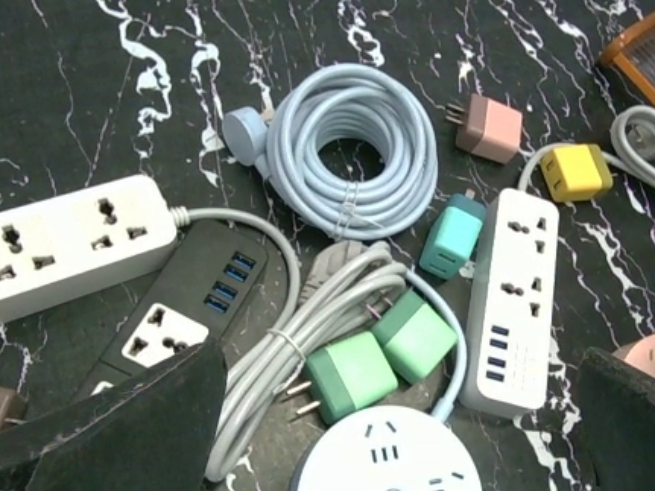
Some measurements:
**If a strip of tape covers one side edge of the picture far enough to hide the teal adapter at <455, 233> but not the small light-green plug at <350, 374>, which edge is it on: right or left?**
Right.

**Which way should I push the small light-green plug at <350, 374> to get it farther from the teal adapter at <455, 233>: right or left, from the camera's view?**
Left.

